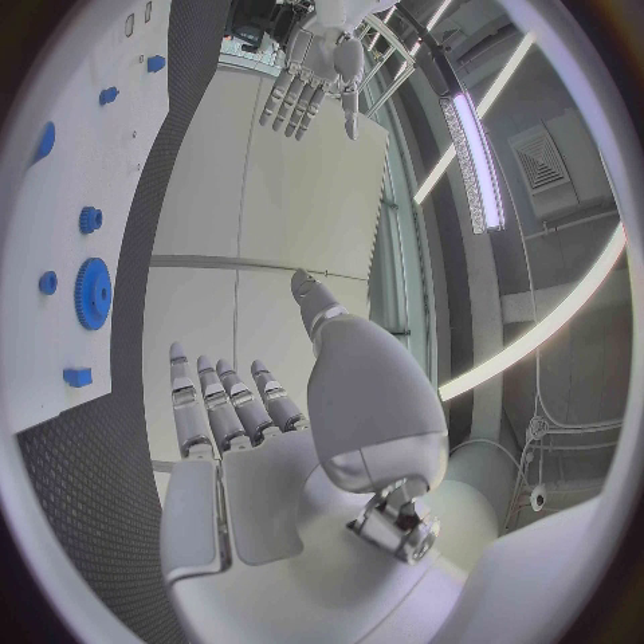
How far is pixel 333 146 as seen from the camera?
3.295 feet

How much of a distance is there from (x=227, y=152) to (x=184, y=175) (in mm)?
299

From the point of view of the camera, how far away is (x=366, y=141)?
40.91 inches

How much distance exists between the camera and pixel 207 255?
0.888 meters

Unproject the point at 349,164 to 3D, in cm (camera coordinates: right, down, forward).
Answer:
(23.1, -86.5, 105.8)

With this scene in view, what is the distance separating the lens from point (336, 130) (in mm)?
969

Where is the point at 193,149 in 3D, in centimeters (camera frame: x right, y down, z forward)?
(-78.4, -88.5, 80.4)

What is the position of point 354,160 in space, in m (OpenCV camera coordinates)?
(0.271, -0.899, 1.059)

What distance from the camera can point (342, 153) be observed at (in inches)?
40.53

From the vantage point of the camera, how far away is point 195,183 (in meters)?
0.835

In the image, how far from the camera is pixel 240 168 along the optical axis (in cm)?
94.1

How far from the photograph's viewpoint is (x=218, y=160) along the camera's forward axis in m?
0.882

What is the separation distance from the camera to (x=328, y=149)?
1.004 meters
